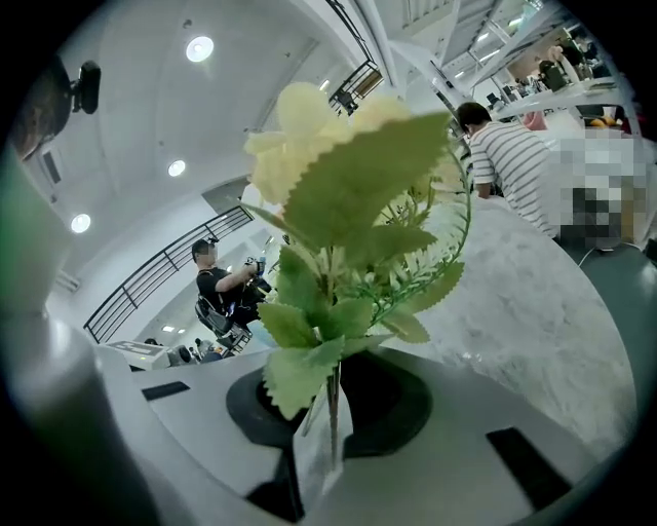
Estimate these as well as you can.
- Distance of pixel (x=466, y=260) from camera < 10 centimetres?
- no
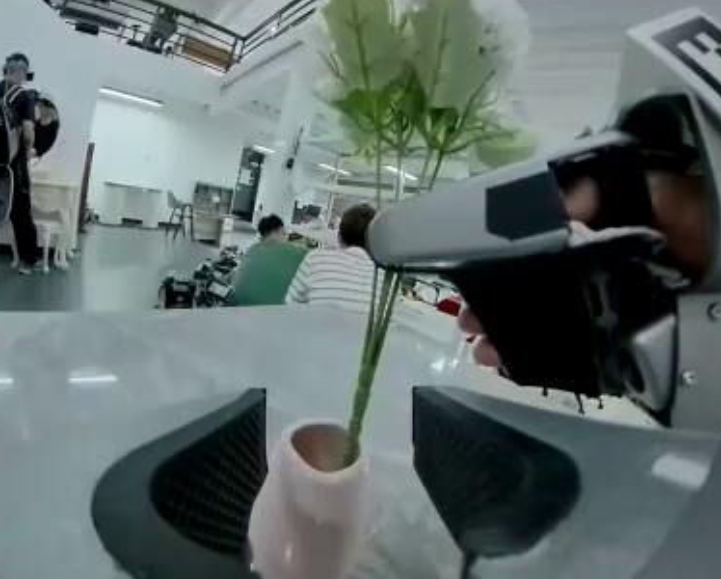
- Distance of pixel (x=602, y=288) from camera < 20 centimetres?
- yes
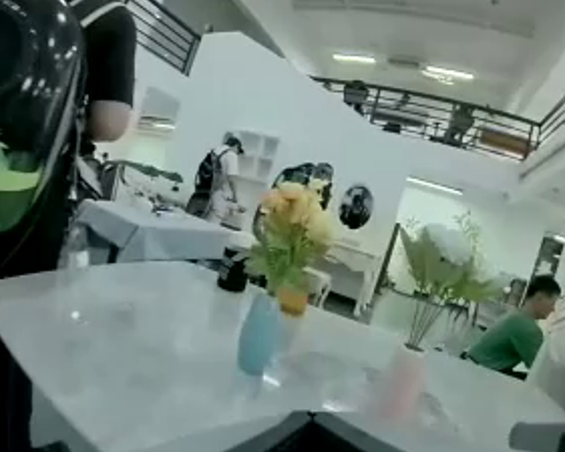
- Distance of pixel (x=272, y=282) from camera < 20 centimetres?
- no
